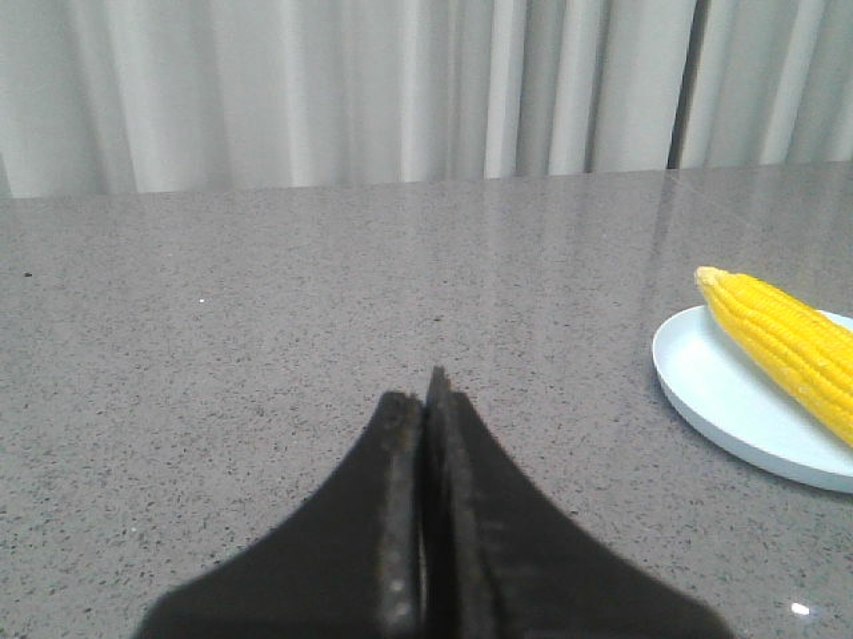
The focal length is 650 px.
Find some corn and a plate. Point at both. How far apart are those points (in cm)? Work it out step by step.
Corn: pixel (785, 348), depth ≈ 39.5 cm
Plate: pixel (720, 398), depth ≈ 40.8 cm
Difference across the image ≈ 4.7 cm
Depth difference = 40.8 − 39.5 = 1.3 cm
Straight-line distance = √(difference across the image² + depth difference²) = √(4.7² + 1.3²) = 4.9 cm
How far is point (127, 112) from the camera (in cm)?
71.7
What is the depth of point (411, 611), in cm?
6.1
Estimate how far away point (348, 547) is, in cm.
7.0
